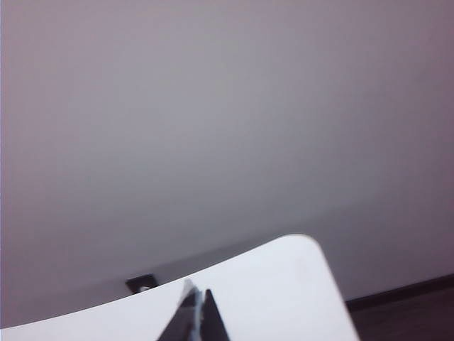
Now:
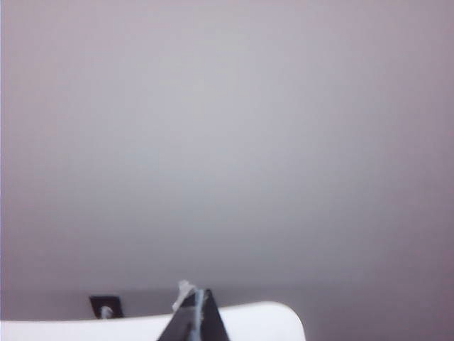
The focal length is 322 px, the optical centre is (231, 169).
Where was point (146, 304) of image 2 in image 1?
[179, 274]
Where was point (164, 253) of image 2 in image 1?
[181, 223]
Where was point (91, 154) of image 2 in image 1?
[79, 146]
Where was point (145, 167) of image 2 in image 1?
[134, 144]
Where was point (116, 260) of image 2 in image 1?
[138, 241]
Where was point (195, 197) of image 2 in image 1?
[193, 160]
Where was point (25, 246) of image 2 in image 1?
[50, 251]
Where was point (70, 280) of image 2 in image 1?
[102, 271]
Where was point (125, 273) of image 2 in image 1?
[150, 250]
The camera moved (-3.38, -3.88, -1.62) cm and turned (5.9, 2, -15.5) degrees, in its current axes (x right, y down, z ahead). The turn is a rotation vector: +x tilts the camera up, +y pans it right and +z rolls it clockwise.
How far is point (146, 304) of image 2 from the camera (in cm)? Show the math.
In image 1: (179, 274)
Lens distortion: small
Corrected for the turn = (179, 274) rotated by (-5.9, -2, 15.5) degrees = (133, 292)
Parallax in x = 133 - 146 = -13 px
Pixels from centre = 133 - 231 = -98 px
Depth = (focal length * move right - pixels from centre * move ahead) / parallax = (322 * (-3.38) - (-98) * (-1.62)) / (-13) = (-1088.36 - 158.76) / (-13) = -1247.12 / (-13) = 95.9 cm
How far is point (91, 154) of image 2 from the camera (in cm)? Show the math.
In image 1: (79, 146)
Lens distortion: small
Corrected for the turn = (79, 146) rotated by (-5.9, -2, 15.5) degrees = (74, 137)
Parallax in x = 74 - 91 = -17 px
Pixels from centre = 74 - 231 = -157 px
Depth = (focal length * move right - pixels from centre * move ahead) / parallax = (322 * (-3.38) - (-157) * (-1.62)) / (-17) = (-1088.36 - 254.34) / (-17) = -1342.7 / (-17) = 79.0 cm
